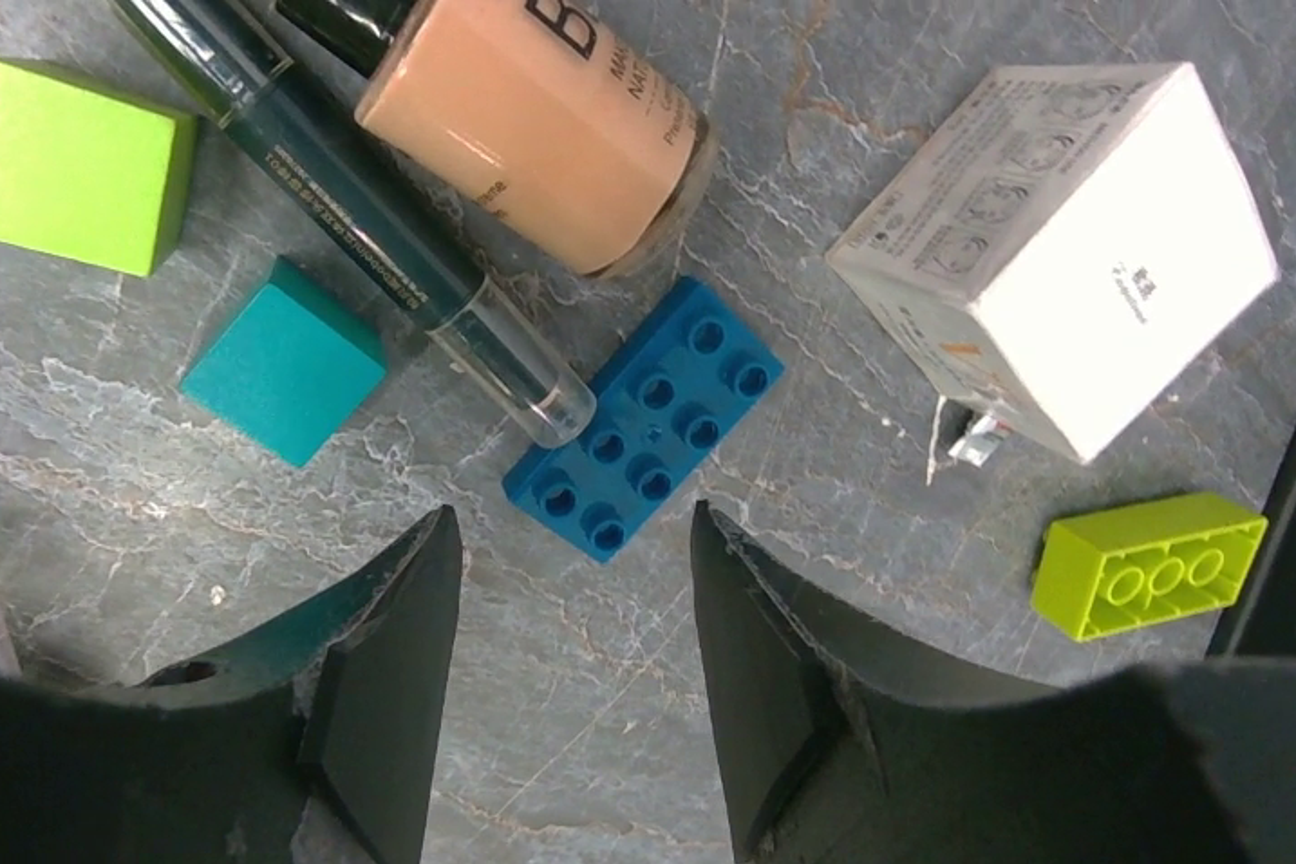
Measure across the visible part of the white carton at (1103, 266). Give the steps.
True span ≈ 7.2 cm
Edges: (953, 114), (1193, 357)
Apparent span = √((1193 − 953)² + (357 − 114)²) = 342 px
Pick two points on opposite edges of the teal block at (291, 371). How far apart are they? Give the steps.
True span ≈ 2.5 cm
Edges: (231, 323), (348, 417)
Apparent span = √((348 − 231)² + (417 − 323)²) = 150 px
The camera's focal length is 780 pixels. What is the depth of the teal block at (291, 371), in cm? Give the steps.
Depth = focal length × true span / apparent span = 780 × 2.5 / 150 = 13.0 cm
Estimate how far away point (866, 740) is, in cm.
6.0
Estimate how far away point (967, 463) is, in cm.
22.2
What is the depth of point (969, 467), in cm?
22.4
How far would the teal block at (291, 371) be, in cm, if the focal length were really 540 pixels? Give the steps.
Depth = focal length × true span / apparent span = 540 × 2.5 / 150 = 9.0 cm
